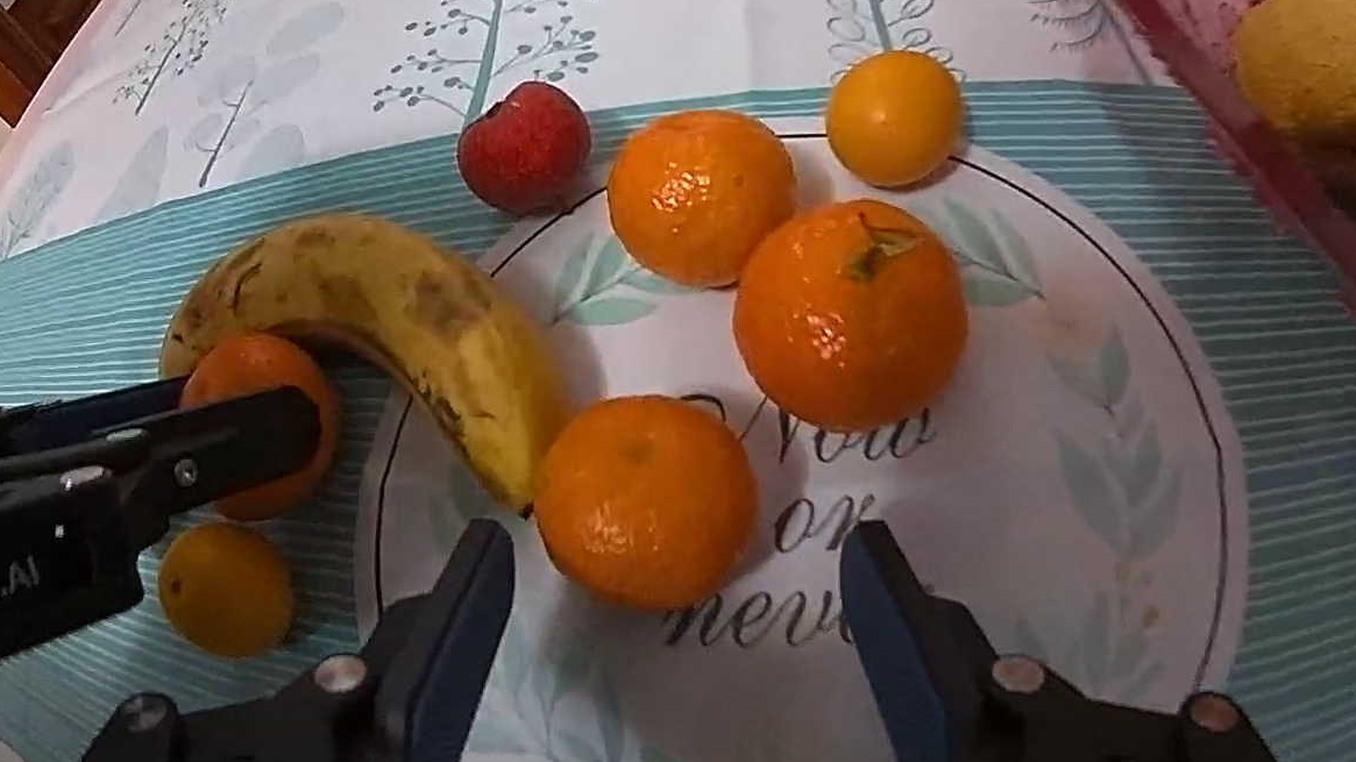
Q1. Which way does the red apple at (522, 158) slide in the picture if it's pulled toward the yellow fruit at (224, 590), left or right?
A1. left

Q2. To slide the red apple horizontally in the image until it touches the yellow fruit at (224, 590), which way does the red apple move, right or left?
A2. left

